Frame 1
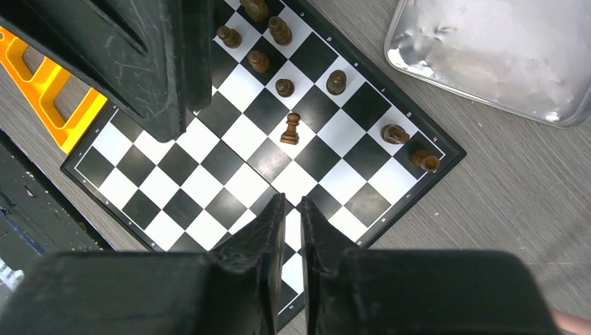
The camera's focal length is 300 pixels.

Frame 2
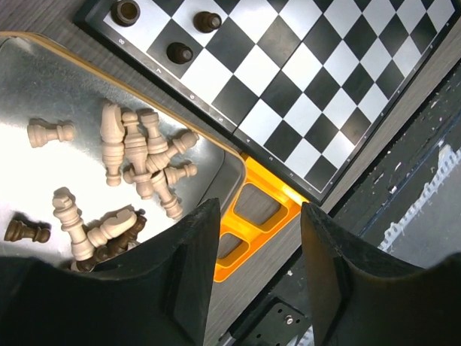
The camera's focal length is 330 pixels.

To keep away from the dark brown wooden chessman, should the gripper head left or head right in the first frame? Left
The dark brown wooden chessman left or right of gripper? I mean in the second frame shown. Left
